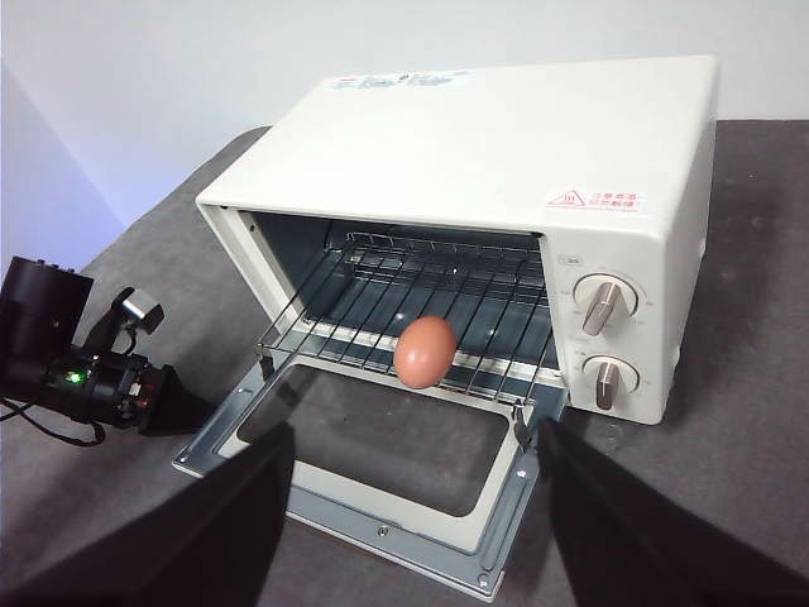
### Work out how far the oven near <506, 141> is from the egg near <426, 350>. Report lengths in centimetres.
15.9 centimetres

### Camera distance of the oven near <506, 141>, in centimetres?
39.6 centimetres

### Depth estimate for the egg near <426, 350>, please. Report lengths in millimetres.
419 millimetres

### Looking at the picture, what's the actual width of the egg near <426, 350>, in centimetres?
4.4 centimetres

